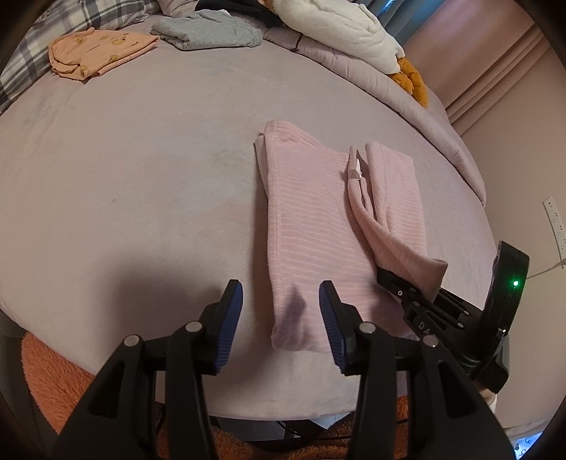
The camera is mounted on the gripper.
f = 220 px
measured depth of the surface at [249, 287] ... 168 mm
closer to camera (the surface at [316, 253] vs the surface at [369, 57]) ... The surface at [316, 253]
the surface at [381, 86] depth estimate ... 513 mm
the surface at [233, 290] vs the surface at [134, 184] nearer camera ... The surface at [233, 290]
